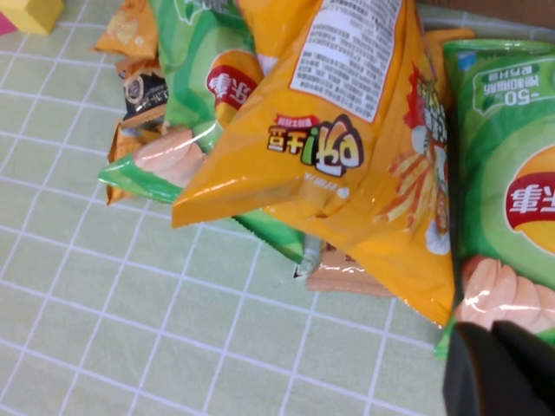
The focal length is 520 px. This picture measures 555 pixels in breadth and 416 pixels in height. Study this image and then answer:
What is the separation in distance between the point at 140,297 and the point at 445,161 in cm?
22.2

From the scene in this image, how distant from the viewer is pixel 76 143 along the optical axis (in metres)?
0.43

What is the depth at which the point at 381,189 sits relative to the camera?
9.55 inches

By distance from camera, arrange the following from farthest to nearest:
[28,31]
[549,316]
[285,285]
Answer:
[28,31], [285,285], [549,316]

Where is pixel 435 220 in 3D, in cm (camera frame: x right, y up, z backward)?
(8.1, 0.0, -26.8)

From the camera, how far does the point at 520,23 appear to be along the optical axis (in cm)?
37.8

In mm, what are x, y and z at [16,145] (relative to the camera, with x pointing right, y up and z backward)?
(-217, 63, -446)

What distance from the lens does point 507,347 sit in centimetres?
10.1

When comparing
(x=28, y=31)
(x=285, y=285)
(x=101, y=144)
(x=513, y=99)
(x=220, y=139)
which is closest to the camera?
(x=220, y=139)

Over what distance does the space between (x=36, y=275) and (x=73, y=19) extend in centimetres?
24.0

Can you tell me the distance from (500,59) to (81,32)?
1.156ft

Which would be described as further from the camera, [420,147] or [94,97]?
[94,97]

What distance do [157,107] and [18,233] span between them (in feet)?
0.48

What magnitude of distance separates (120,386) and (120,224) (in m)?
0.12

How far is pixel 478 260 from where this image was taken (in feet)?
0.94

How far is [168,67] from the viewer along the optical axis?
1.157 ft

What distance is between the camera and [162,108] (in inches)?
15.34

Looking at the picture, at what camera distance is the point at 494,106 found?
0.31m

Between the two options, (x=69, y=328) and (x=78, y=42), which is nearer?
(x=69, y=328)

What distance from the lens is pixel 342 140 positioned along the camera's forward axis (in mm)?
231

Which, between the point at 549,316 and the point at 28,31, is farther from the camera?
the point at 28,31

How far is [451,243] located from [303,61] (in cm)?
15.7

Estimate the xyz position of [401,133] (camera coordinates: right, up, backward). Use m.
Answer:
(0.059, 0.041, -0.248)
